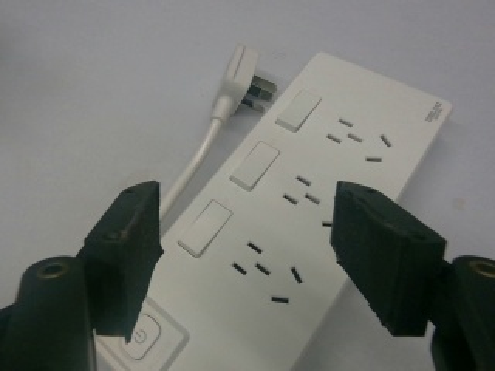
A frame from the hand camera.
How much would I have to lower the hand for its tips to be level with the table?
3.3 in
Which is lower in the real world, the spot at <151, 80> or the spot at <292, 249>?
the spot at <151, 80>
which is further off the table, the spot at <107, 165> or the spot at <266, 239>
the spot at <266, 239>
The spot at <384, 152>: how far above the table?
1.0 in
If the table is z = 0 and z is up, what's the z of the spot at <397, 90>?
1.0 in
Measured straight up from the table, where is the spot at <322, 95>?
1.0 in
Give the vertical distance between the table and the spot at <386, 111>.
1.0 in
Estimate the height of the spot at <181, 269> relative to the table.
1.0 in
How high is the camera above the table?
7.3 in
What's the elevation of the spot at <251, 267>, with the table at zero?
1.0 in
